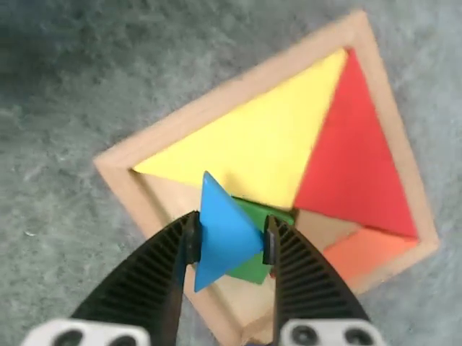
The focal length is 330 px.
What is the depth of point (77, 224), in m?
0.141
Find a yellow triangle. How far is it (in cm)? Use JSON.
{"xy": [255, 148], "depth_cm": 13.9}
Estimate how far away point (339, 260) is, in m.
0.163
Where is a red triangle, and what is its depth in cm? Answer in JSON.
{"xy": [350, 182], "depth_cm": 15.1}
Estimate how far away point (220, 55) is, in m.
0.133
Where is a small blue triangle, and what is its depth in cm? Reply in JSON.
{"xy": [232, 238], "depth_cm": 12.2}
